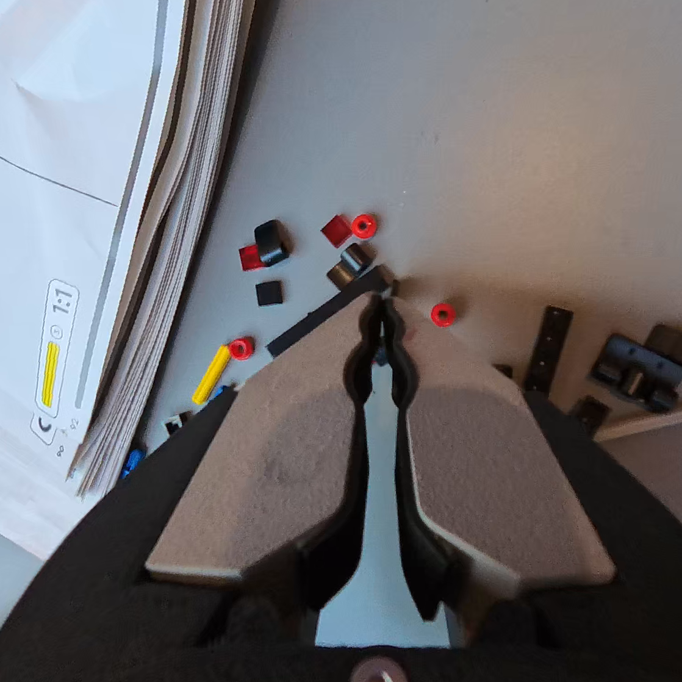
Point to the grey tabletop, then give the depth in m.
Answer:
(591, 116), 0.144 m

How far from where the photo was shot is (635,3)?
13.9 centimetres

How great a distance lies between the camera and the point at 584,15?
14.3cm

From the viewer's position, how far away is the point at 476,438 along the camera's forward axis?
83 mm

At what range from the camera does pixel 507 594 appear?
0.061 meters

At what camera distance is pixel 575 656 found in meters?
0.050

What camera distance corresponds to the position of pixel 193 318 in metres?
0.182

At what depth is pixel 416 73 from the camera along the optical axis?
0.157m

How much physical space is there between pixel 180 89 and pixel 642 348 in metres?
0.157

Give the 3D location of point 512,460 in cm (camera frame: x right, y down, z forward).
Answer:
(2.9, 2.0, 7.8)

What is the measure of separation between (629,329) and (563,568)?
10.6 cm

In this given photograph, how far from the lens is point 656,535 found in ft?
0.213

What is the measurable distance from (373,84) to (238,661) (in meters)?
0.161

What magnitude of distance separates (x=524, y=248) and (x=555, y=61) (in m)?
0.057

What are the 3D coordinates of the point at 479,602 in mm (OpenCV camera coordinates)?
(20, 37, 66)
